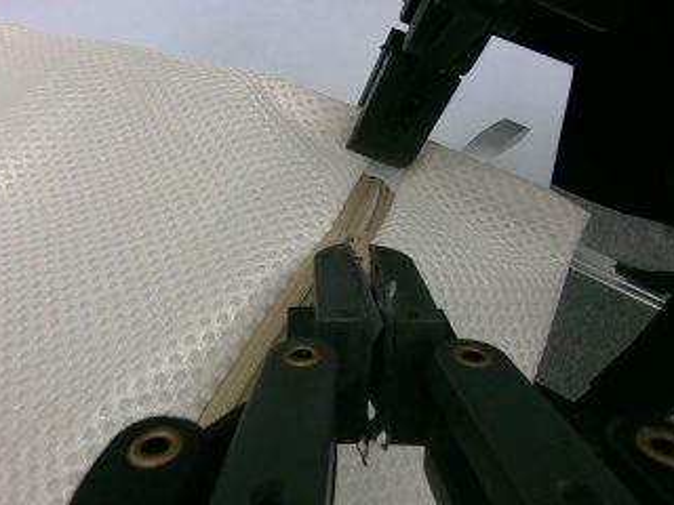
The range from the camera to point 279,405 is 6.0 cm.
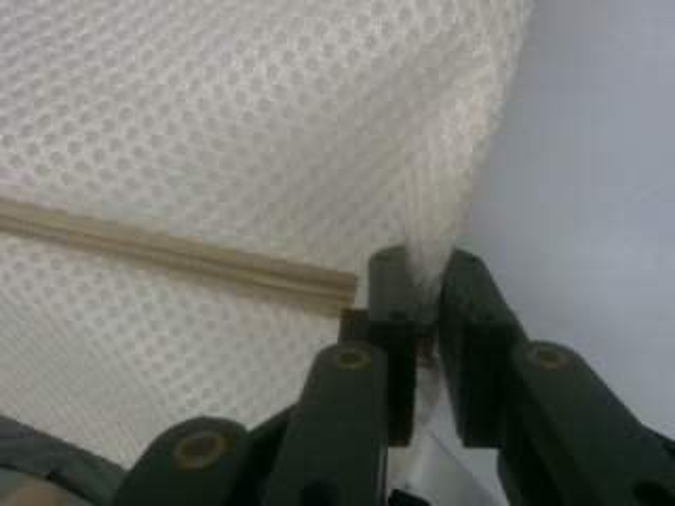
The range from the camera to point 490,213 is 15.3 cm.
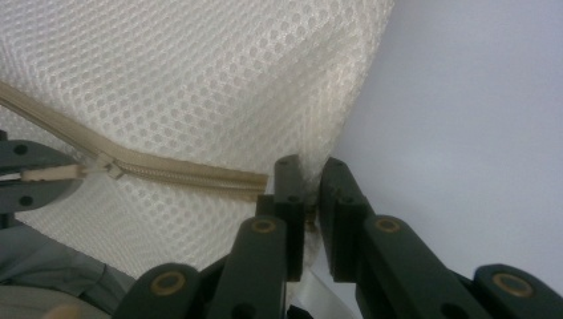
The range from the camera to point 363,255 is 6.9 cm.
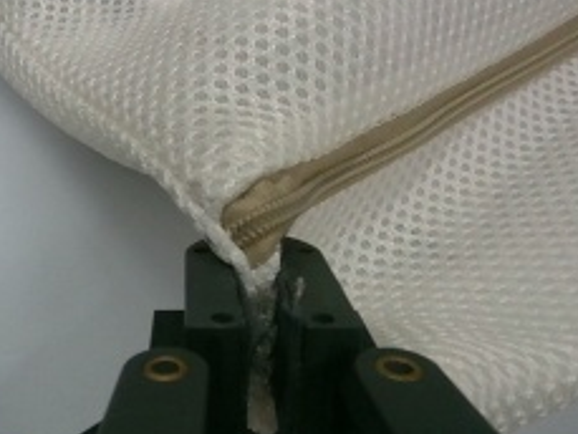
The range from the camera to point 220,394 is 7.6 cm.
